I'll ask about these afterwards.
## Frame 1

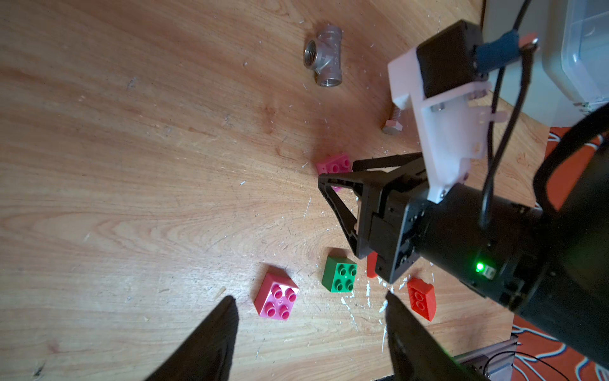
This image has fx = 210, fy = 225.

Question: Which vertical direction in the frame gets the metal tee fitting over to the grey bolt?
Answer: down

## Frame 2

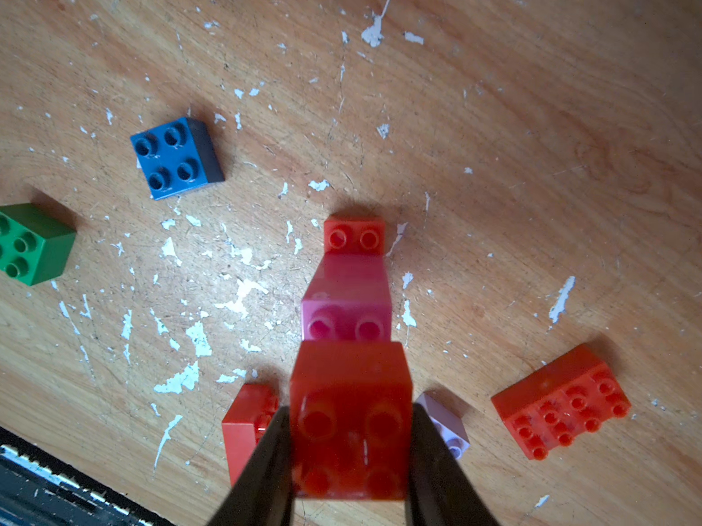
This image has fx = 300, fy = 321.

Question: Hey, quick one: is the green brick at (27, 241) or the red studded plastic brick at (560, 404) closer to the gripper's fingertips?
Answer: the red studded plastic brick

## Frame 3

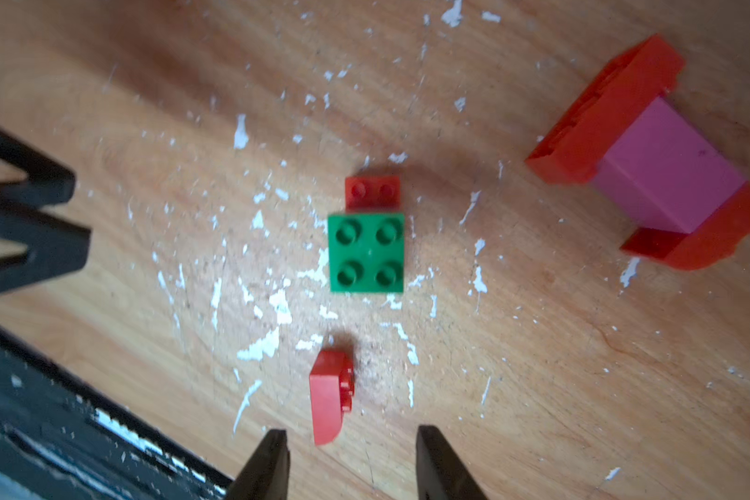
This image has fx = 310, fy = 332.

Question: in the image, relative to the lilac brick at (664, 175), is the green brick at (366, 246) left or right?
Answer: left

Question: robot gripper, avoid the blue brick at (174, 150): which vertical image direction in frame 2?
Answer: down

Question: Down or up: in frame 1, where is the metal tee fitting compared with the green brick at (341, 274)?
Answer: up

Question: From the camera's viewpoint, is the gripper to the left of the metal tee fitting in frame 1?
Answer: yep

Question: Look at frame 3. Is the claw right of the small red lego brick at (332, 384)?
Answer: yep

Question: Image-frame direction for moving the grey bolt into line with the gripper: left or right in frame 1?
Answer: left

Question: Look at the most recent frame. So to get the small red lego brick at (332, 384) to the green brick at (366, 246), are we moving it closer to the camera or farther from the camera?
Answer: closer

